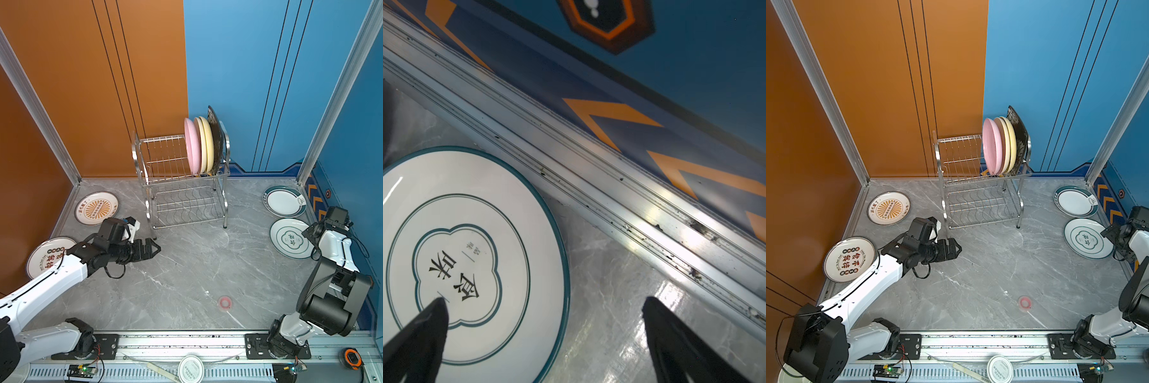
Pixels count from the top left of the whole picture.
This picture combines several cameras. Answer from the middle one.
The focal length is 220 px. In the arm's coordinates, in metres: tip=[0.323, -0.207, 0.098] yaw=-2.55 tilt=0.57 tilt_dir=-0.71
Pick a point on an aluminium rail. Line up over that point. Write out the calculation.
Aluminium rail: pixel (610, 198)
Going straight down, the gripper lands at: (558, 265)
Offset right in the picture ≈ 0.043 m
Offset up in the picture ≈ 0.047 m
Picture right, in the arm's axes = (cos(yaw), sin(yaw)) = (cos(-2.55), sin(-2.55)) = (-0.830, -0.558)
Picture up, in the arm's axes = (-sin(yaw), cos(yaw)) = (0.558, -0.830)
Move = offset right × picture right + offset up × picture up = 0.043 × (-0.830, -0.558) + 0.047 × (0.558, -0.830) = (-0.009, -0.063) m
Target = tip + move = (0.323, -0.207) + (-0.009, -0.063) = (0.314, -0.270) m
Distance to move = √((-0.009)² + (-0.063)²) = 0.064 m
Already lined up (within 0.02 m)? 0.064 ≥ 0.02, so no
